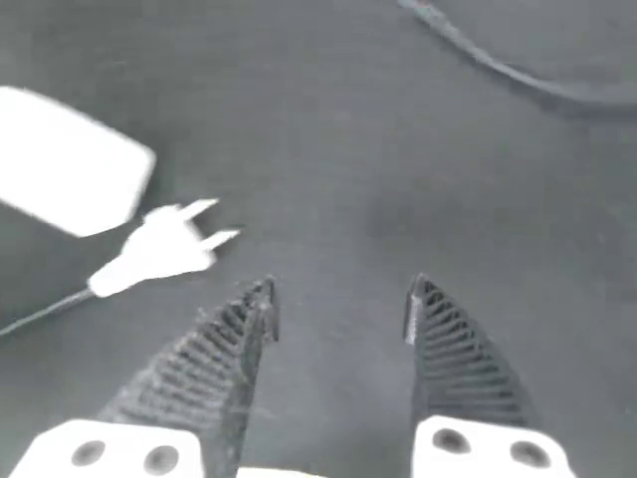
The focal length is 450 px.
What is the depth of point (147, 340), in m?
0.170
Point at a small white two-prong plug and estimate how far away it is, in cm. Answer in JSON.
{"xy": [154, 249], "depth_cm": 16.2}
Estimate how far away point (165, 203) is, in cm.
15.8
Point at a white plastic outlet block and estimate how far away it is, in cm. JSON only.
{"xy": [71, 174], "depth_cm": 15.6}
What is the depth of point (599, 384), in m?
0.172
